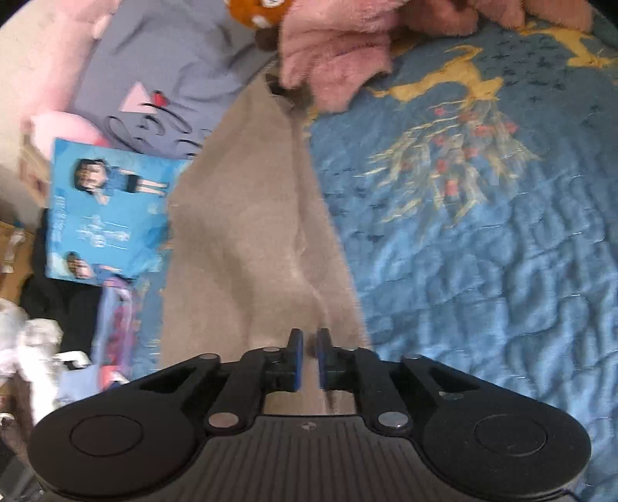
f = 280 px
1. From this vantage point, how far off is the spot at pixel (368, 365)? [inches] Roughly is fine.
3 inches
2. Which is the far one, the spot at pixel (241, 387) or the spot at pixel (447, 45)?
The spot at pixel (447, 45)
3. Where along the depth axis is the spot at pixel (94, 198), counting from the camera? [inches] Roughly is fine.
21 inches
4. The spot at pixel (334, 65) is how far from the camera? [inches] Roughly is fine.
10 inches
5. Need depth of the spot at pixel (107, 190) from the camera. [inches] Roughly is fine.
22 inches
